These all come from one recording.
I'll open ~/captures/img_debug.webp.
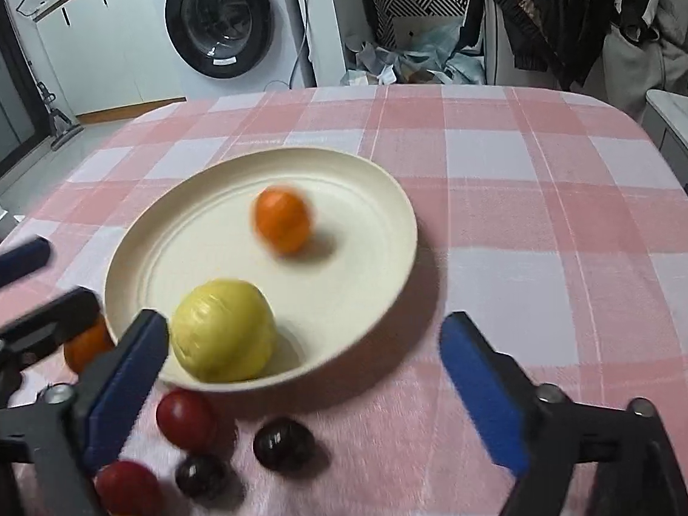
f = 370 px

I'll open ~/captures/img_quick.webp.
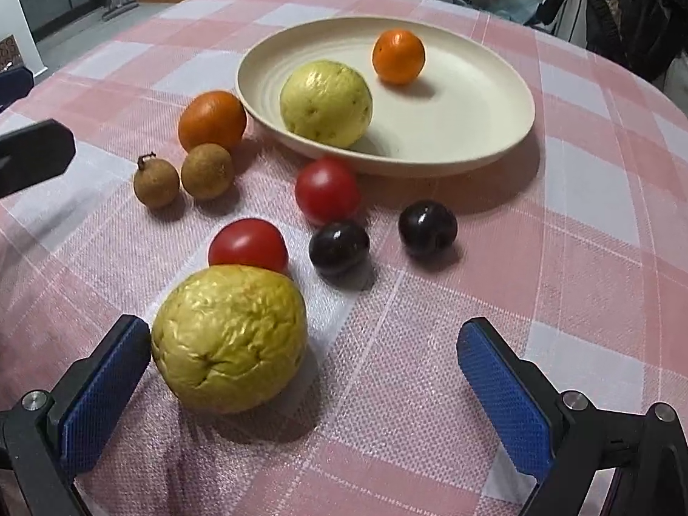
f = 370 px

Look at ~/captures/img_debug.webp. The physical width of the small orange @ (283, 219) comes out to 38 mm.
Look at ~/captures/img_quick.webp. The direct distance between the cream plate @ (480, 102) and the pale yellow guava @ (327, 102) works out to 130 mm.
